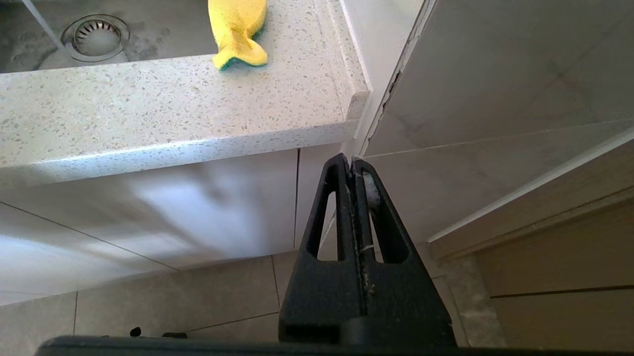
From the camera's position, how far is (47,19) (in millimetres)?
573

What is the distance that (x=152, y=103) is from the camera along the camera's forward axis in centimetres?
29.5

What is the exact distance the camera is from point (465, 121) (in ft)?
1.038

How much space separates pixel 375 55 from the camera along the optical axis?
0.251m

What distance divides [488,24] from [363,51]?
0.344ft

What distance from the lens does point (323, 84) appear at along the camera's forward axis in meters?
0.320

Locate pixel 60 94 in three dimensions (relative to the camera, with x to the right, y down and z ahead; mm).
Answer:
(-238, -79, 289)

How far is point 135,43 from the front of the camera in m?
0.569

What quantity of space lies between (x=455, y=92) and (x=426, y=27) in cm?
9.0

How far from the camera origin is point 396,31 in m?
0.208

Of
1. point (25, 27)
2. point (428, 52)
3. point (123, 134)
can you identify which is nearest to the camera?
point (428, 52)

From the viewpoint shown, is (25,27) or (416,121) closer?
(416,121)

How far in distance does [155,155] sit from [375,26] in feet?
0.722

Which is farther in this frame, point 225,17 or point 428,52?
point 225,17

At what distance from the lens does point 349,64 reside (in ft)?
0.924

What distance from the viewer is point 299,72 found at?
0.322m

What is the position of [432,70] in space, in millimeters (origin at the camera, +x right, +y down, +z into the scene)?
(82, -79, 227)

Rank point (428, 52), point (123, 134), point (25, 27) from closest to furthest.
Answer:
point (428, 52) → point (123, 134) → point (25, 27)

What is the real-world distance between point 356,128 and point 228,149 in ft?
0.420

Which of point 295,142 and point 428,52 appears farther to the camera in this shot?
point 295,142

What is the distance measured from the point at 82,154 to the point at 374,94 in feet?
0.839

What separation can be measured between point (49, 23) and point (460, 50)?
0.713 meters

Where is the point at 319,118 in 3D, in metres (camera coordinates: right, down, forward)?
(0.001, -0.059, 0.306)
